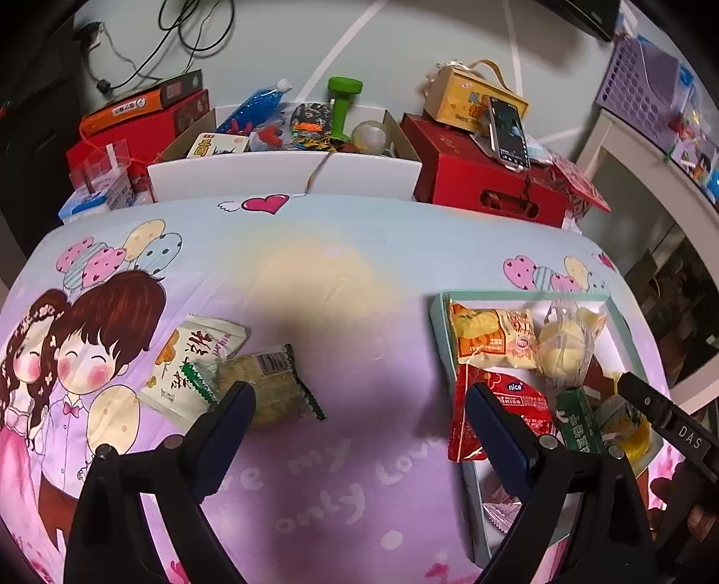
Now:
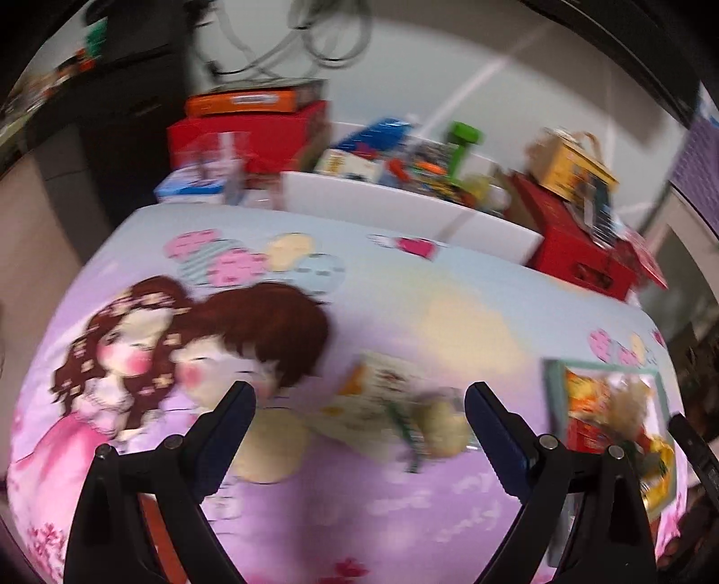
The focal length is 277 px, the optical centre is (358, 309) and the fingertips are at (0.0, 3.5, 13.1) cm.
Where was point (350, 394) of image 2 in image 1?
[165, 362]
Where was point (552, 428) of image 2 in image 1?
[440, 381]
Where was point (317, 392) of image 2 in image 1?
[145, 365]
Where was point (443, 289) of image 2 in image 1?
[289, 239]
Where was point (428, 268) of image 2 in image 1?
[274, 222]
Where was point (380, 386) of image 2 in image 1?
[190, 350]
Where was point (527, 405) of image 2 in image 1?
[405, 355]
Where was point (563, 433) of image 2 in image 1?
[453, 386]
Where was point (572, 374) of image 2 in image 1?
[461, 308]
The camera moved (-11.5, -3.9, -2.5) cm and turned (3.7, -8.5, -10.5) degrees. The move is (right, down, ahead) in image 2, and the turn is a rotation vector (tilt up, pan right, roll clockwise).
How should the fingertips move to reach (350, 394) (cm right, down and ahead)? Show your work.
Match in image 1: (165, 362)
Lens distortion: too large to triangulate
Estimated depth ≈ 20.4 cm
Right of the camera ≈ -0.6 cm
Down from the camera ≈ 6.5 cm
Offset = (right, down, depth) - fingertips = (-0.6, 6.5, 20.4) - (0.0, 3.5, 13.1) = (-0.6, 3.0, 7.3) cm
Between the fingers? no
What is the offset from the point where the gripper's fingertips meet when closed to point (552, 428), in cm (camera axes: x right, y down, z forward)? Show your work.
Match in image 1: (440, 381)
Lens distortion: too large to triangulate
Estimated depth ≈ 21.4 cm
Right of the camera ≈ 20.1 cm
Down from the camera ≈ 12.3 cm
Offset = (right, down, depth) - fingertips = (20.1, 12.3, 21.4) - (0.0, 3.5, 13.1) = (20.1, 8.8, 8.3) cm
Between the fingers? no
